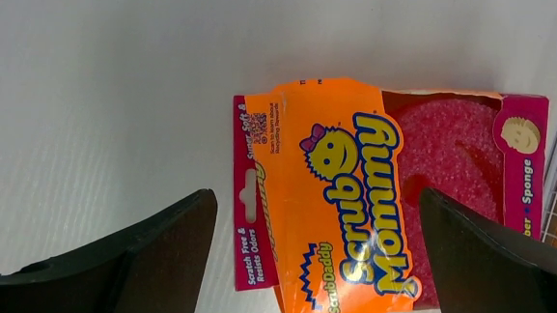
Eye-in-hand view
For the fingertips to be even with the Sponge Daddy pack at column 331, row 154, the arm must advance 2.0 centimetres.
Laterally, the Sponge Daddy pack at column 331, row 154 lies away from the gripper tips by 0.6 centimetres to the right.
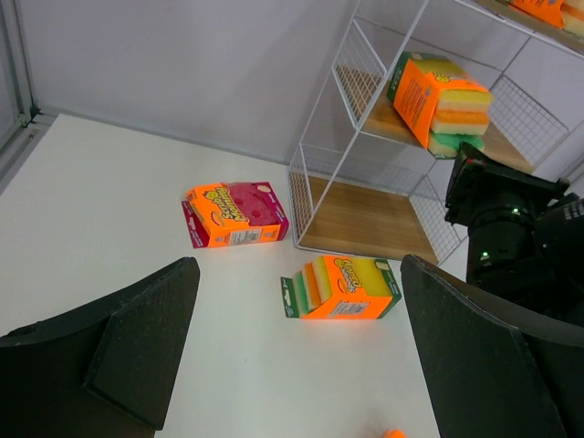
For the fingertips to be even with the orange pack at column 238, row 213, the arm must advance 28.4 centimetres.
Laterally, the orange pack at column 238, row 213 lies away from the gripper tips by 9.5 centimetres to the left.
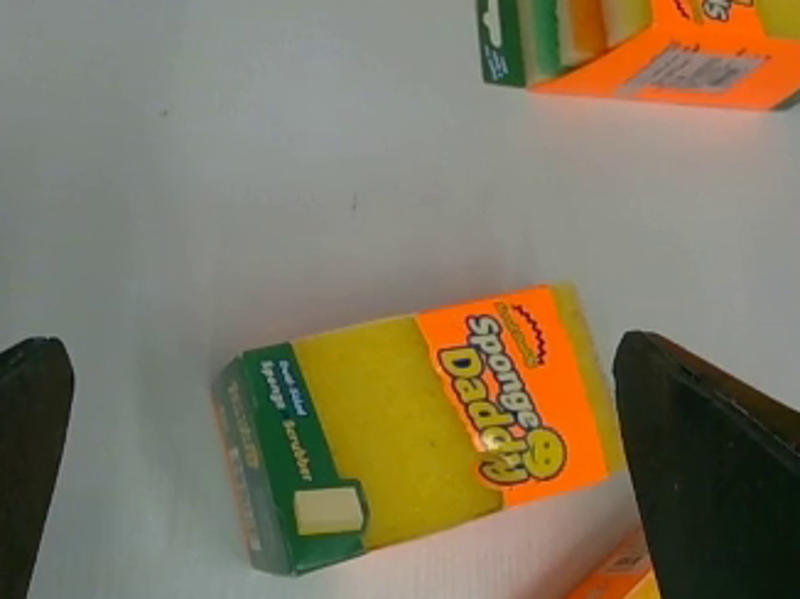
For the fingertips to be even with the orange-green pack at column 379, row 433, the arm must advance 6.8 centimetres.
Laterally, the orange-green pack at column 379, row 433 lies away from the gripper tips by 1.3 centimetres to the right.
